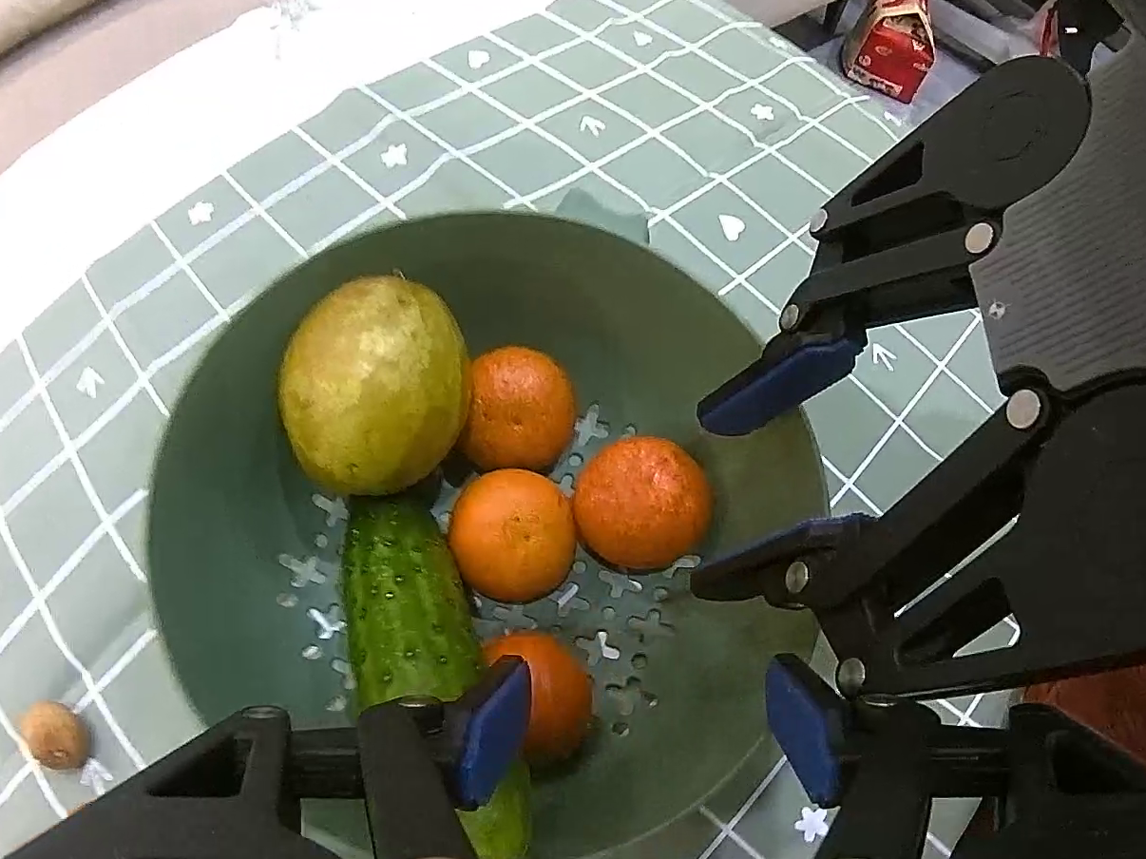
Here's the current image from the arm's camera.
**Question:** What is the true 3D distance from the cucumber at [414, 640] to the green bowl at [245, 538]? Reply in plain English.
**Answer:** 3 in

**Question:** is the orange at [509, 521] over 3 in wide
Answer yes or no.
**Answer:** No

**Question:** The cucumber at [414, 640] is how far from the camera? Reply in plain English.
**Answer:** Roughly 7 in from the viewpoint.

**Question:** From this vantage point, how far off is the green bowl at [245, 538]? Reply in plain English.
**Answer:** About 8 in from the camera.

